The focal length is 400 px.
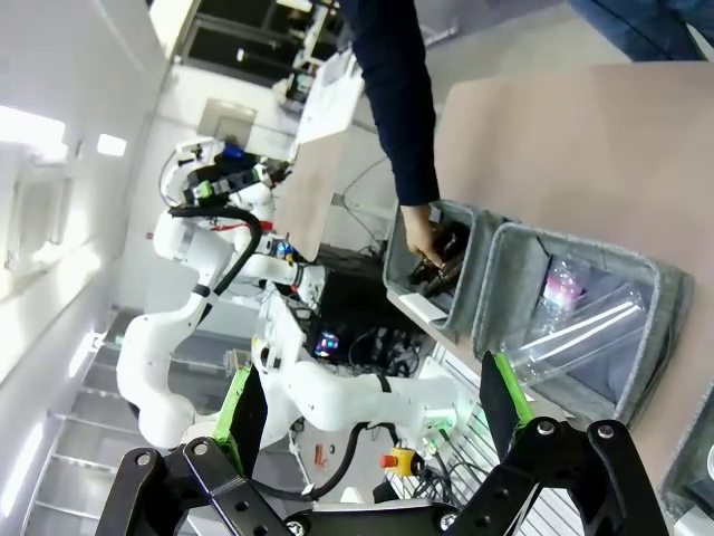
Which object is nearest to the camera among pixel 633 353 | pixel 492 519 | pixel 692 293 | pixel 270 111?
pixel 492 519

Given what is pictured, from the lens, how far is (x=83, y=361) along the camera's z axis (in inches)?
133.04

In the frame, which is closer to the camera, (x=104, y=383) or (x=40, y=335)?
(x=40, y=335)

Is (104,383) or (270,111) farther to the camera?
(270,111)

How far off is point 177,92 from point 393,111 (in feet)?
16.859

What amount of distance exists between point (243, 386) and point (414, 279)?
31.80 inches

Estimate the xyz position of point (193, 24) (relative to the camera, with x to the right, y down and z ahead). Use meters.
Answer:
(-2.132, -3.278, 4.257)

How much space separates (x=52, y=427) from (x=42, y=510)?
2.662ft

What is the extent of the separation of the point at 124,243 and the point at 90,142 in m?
2.295

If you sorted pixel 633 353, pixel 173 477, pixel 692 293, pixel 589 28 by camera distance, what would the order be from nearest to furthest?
pixel 173 477
pixel 692 293
pixel 633 353
pixel 589 28

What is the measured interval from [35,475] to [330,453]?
7.470ft

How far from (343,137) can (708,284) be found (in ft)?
5.321

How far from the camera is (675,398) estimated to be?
0.368 metres

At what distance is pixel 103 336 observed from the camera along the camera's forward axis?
13.251 ft

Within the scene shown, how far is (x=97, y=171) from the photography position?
10.348ft

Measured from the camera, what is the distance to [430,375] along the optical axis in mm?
1029

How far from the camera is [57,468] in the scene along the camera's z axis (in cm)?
214.8

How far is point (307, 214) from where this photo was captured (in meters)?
1.974

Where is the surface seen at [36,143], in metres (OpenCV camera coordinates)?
(-1.965, -0.814, 1.828)

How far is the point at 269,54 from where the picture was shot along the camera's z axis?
4695mm

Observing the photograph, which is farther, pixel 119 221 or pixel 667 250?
pixel 119 221

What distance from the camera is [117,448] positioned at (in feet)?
8.804

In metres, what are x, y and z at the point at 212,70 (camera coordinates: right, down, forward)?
(-1.916, -2.712, 4.651)
